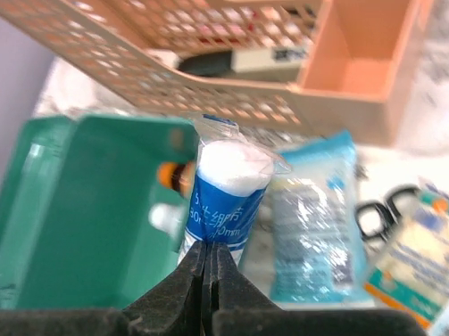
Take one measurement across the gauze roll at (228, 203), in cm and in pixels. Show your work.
Actual size ≈ 2.7 cm
Endpoints: (191, 196), (257, 209)
Size in pixels = √((257 − 191)² + (209 − 196)²) = 67 px
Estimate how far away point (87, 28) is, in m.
0.277
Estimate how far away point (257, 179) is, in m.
0.131
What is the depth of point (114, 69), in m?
0.351
